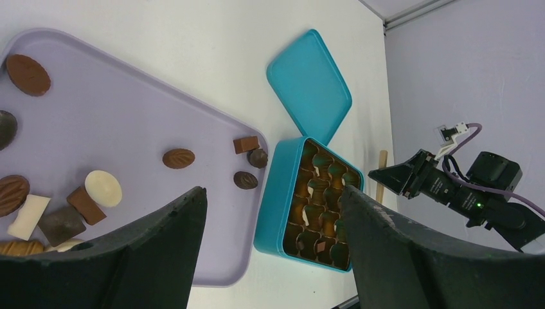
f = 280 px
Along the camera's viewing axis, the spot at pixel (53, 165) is 257 millimetres out.
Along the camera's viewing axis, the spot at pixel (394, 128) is 816 millimetres out.
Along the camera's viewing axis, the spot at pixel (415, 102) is 808 millimetres out.
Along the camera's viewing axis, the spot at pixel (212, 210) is 365 millimetres out.
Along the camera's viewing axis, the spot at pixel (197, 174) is 356 millimetres out.
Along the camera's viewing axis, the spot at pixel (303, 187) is 432 millimetres out.
